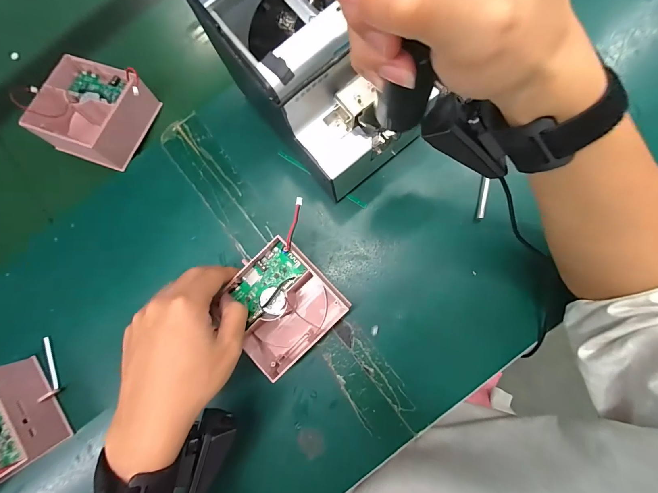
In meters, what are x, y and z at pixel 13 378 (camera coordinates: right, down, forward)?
(-0.332, 0.138, 0.324)

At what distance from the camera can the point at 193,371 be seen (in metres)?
0.233

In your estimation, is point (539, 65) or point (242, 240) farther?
point (242, 240)

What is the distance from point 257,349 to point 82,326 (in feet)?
0.744

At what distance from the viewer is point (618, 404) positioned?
23.9 cm

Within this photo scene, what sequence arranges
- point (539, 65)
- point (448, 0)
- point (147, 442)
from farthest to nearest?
point (147, 442)
point (539, 65)
point (448, 0)

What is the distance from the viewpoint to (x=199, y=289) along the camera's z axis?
0.834ft

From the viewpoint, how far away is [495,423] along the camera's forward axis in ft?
1.033

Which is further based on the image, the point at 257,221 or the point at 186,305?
the point at 257,221

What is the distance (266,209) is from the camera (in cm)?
36.0

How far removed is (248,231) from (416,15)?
0.296m

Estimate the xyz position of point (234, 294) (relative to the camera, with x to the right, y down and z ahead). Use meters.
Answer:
(-0.097, 0.048, 0.313)

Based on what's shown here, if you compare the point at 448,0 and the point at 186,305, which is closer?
the point at 448,0

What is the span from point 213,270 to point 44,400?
25.6 cm

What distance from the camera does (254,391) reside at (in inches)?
13.66

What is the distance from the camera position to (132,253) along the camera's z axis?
15.96 inches

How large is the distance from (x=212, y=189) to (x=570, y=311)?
385mm

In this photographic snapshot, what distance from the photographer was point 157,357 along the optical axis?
0.229 meters

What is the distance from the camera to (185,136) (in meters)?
0.373

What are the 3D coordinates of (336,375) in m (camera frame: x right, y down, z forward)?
(0.007, 0.139, 0.334)

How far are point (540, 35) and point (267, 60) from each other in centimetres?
16.5

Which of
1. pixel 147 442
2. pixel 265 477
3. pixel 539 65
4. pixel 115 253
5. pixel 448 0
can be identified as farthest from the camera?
pixel 115 253
